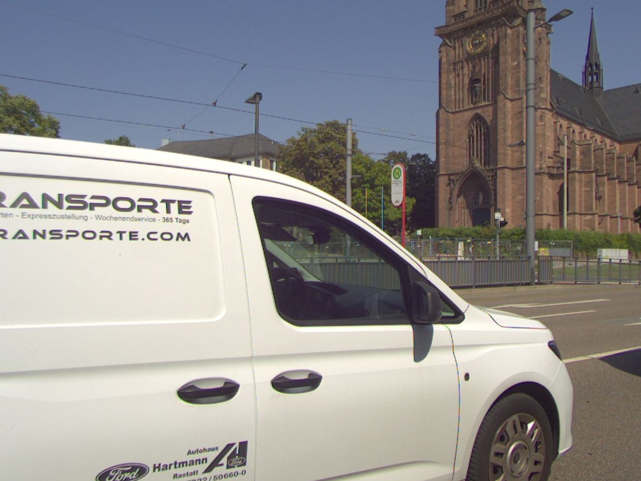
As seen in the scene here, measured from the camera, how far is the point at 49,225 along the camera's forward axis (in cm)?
162

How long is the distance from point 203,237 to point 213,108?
1.67 feet

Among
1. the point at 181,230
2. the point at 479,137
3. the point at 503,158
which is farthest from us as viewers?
the point at 479,137

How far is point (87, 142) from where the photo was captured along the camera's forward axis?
1.75m

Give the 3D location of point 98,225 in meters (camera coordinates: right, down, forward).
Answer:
(-0.75, -0.05, 1.63)

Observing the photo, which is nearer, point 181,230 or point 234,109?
point 181,230

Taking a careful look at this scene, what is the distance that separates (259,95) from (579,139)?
3160 inches

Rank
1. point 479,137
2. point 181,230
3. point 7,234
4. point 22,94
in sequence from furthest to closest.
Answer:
point 479,137
point 181,230
point 22,94
point 7,234

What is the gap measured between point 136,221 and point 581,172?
262 feet

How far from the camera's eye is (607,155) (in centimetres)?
7877

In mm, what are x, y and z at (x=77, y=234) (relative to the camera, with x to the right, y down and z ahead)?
(-785, -19, 1564)

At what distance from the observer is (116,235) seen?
1.68 meters

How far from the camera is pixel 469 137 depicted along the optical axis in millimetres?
73817

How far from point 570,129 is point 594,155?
24.6 ft

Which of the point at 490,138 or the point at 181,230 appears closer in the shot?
the point at 181,230

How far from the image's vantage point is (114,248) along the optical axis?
1.64 m

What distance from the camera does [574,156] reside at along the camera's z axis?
7230 centimetres

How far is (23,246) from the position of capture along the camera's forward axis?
1510 mm

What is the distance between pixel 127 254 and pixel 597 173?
84.5m

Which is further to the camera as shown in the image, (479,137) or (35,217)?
(479,137)

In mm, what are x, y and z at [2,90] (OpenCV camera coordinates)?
(-1035, -470, 1562)

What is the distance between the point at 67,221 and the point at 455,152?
76186 mm

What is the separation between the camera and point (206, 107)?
1933 millimetres
